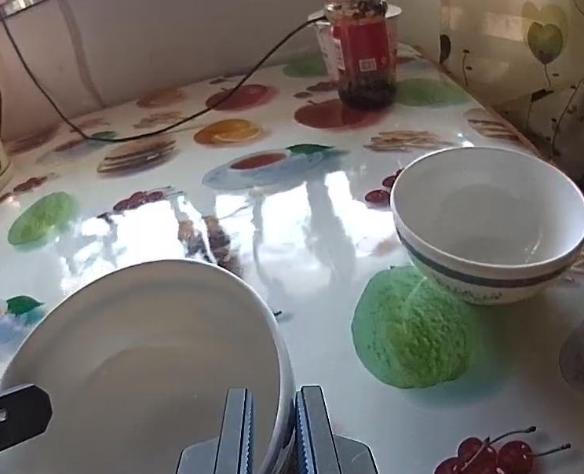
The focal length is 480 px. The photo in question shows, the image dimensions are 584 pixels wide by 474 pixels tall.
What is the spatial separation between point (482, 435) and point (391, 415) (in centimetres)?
4.6

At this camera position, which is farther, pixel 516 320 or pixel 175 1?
pixel 175 1

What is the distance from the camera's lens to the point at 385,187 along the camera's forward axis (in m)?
0.379

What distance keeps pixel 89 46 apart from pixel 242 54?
23.5 cm

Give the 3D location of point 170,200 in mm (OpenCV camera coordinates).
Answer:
(-108, -34, 422)

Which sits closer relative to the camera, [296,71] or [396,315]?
[396,315]

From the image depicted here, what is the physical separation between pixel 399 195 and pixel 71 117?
62.6 cm

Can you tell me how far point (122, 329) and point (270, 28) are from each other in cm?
60.3

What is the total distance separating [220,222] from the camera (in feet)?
1.239

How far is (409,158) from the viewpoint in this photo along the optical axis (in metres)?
0.410

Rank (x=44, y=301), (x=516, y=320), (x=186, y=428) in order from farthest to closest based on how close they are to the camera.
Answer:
(x=44, y=301) > (x=516, y=320) > (x=186, y=428)

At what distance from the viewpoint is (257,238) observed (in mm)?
354

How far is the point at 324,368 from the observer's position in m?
0.250

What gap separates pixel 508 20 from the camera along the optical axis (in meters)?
0.505

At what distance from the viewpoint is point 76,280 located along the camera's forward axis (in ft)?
1.157

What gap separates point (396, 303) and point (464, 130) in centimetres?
23.0

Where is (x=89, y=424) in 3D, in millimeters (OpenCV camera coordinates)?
(-73, 67, 154)

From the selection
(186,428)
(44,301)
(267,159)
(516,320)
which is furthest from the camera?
(267,159)

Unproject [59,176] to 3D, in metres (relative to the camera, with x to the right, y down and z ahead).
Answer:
(-0.274, -0.075, 0.522)

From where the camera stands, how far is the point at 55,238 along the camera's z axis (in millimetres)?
408

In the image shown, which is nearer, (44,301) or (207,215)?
(44,301)

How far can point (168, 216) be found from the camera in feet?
1.308

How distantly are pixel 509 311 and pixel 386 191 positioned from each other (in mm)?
148
